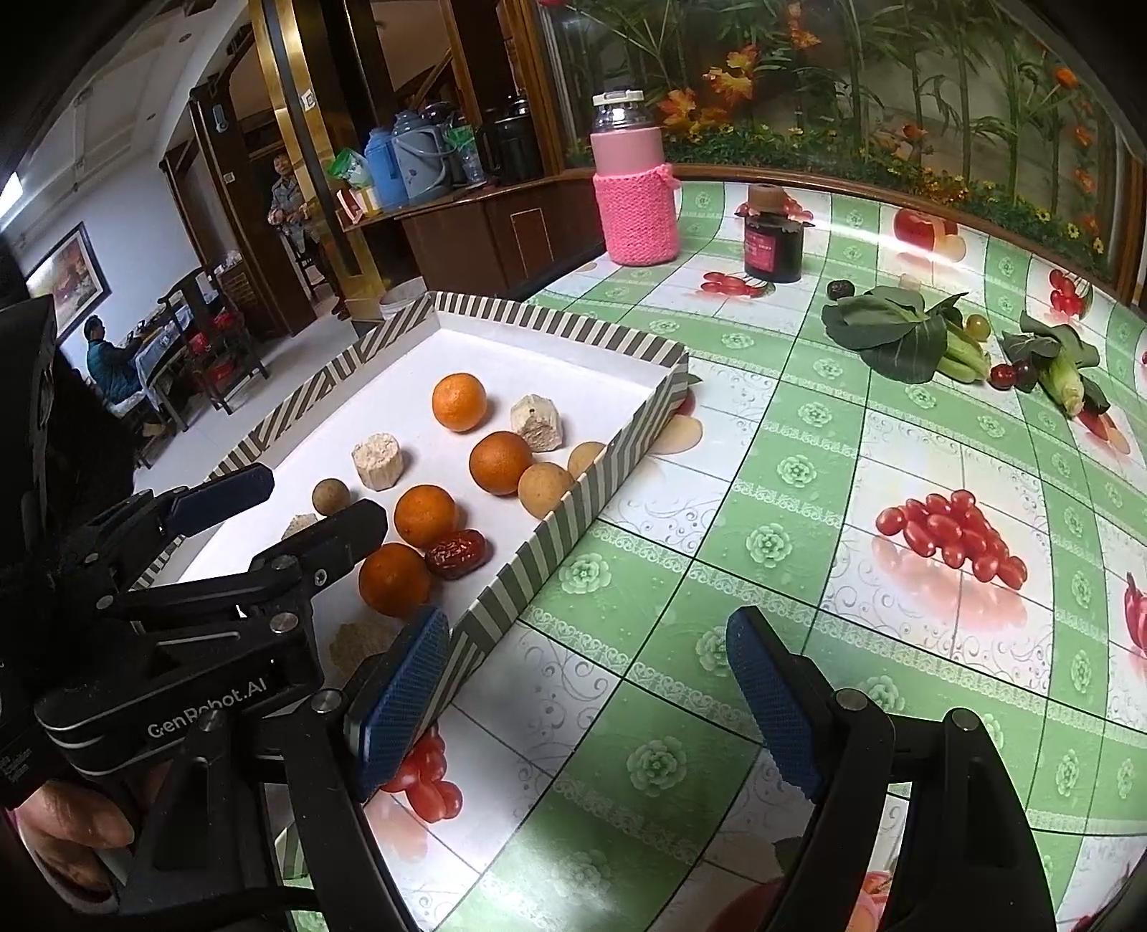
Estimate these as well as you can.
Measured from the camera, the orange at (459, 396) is 9 in away.
